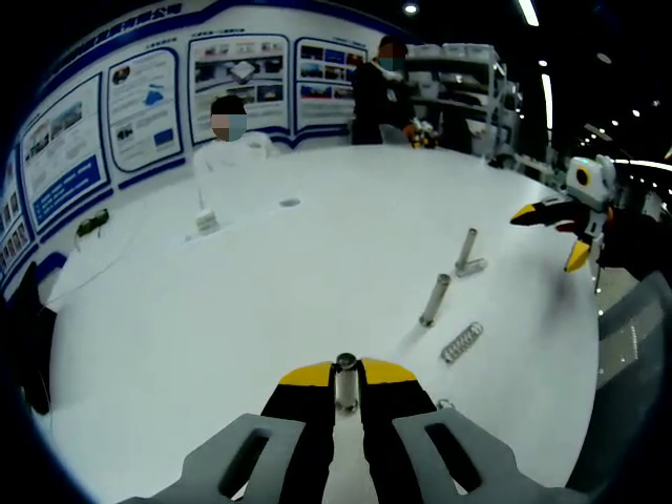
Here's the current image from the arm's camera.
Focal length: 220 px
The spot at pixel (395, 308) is 0 cm above the tabletop.
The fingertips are 6 cm off the tabletop.
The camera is 17 cm above the tabletop.
